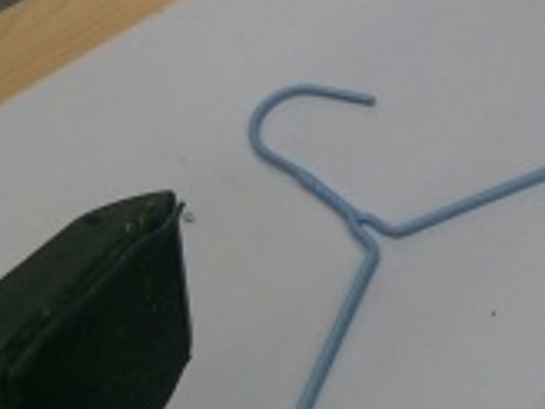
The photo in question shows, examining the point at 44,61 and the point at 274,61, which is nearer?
the point at 274,61

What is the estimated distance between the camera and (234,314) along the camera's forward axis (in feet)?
0.99

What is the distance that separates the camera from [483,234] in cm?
29.7

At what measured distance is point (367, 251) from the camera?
0.992 feet

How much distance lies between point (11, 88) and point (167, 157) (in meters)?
0.12

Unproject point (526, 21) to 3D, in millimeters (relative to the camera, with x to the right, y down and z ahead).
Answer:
(134, -97, 361)

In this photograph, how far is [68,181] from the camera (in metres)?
0.36

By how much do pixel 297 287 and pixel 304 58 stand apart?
5.21 inches

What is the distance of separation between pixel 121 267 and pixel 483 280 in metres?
0.23

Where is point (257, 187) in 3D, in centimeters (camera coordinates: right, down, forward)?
(-0.5, -0.8, 33.5)

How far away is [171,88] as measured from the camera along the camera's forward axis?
380 mm

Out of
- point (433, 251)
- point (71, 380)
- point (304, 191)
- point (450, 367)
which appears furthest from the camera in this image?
point (304, 191)

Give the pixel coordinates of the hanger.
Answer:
[460, 211]

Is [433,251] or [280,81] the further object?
[280,81]

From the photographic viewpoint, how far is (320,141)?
34.3 cm

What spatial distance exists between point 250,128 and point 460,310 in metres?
0.14

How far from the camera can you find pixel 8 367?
67 millimetres

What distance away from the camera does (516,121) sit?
12.87 inches
